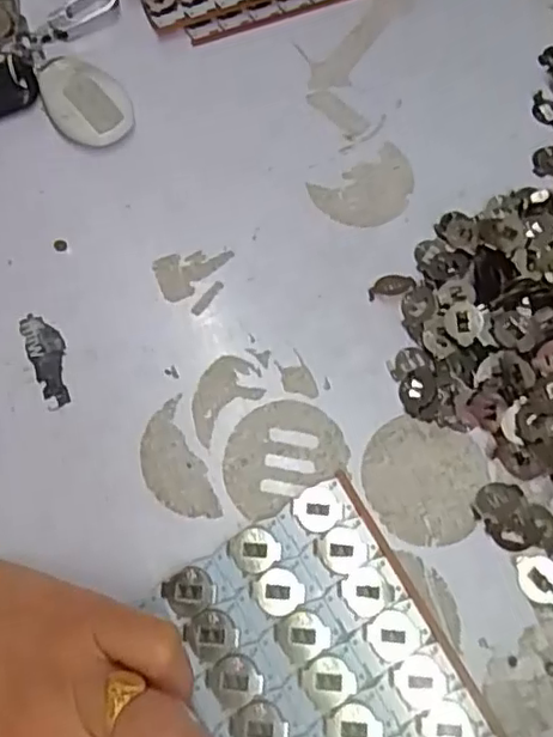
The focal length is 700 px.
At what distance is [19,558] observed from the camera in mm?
290

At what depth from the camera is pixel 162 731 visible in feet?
0.783

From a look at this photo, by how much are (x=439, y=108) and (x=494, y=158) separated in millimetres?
41

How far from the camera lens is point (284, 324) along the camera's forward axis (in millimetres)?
325

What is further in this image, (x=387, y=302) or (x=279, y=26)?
(x=279, y=26)

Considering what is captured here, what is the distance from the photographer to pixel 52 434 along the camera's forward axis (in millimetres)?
310

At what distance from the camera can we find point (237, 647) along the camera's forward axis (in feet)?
0.944

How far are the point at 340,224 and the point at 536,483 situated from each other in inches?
5.81

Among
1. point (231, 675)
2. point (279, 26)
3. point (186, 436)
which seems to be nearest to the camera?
point (231, 675)

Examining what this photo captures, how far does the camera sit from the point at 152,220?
0.337m

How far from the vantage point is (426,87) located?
0.361 m

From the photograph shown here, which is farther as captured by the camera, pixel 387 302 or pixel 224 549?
pixel 387 302

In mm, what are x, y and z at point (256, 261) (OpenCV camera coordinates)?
(-10, -52, 334)

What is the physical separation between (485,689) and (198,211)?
238 mm

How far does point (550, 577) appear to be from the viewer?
0.981 feet

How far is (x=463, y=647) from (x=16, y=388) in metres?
0.217

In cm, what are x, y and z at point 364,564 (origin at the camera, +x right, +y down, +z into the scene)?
(3.5, 7.7, 29.4)

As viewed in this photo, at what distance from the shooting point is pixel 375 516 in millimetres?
306

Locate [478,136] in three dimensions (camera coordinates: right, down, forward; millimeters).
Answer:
(106, -121, 354)

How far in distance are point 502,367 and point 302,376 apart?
8.7 centimetres

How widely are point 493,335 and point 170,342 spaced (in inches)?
5.70

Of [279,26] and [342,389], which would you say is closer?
[342,389]

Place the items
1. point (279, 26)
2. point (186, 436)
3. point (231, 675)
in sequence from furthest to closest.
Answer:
1. point (279, 26)
2. point (186, 436)
3. point (231, 675)
